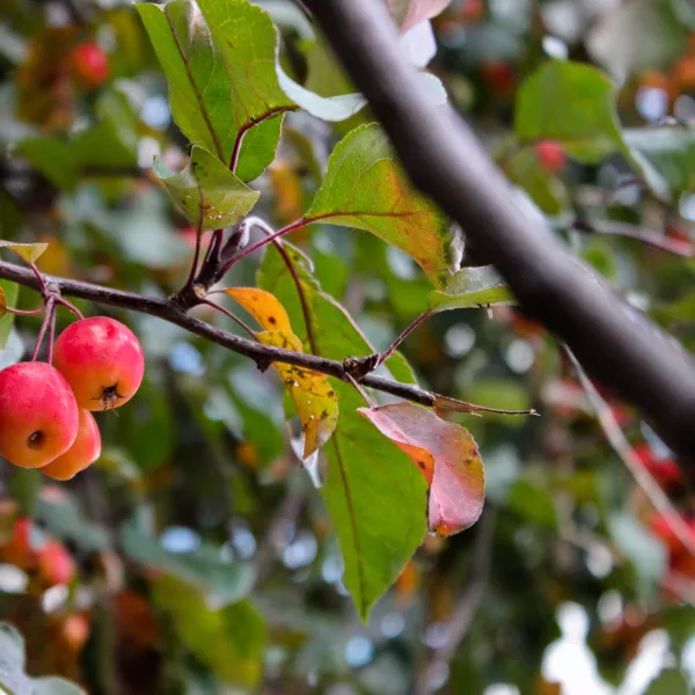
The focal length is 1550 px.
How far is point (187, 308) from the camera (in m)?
0.317
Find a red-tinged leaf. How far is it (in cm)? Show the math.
Pixel: (437, 462)
Endpoints: (397, 403), (476, 520)
Span in pixels = √((476 - 397)² + (520 - 403)²) = 141 px
Real span ≈ 2.8 cm
Depth = focal length × real span / span in pixels = 1550 × 2.8 / 141 = 30.8 cm
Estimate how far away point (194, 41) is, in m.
0.325
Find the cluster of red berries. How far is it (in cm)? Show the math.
Pixel: (64, 397)
Endpoints: (5, 458), (130, 330)
Span in pixels = √((130 - 5)² + (458 - 330)²) = 179 px
Real span ≈ 3.7 cm
Depth = focal length × real span / span in pixels = 1550 × 3.7 / 179 = 32.0 cm
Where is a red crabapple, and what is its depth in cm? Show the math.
Pixel: (31, 414)
Endpoints: (21, 363), (41, 467)
Span in pixels = √((41 - 21)² + (467 - 363)²) = 106 px
Real span ≈ 2.2 cm
Depth = focal length × real span / span in pixels = 1550 × 2.2 / 106 = 32.2 cm
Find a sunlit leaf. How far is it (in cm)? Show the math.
Pixel: (383, 203)
Endpoints: (331, 154), (454, 270)
Span in pixels = √((454 - 331)² + (270 - 154)²) = 169 px
Real span ≈ 3.6 cm
Depth = focal length × real span / span in pixels = 1550 × 3.6 / 169 = 33.0 cm
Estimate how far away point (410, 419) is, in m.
0.309
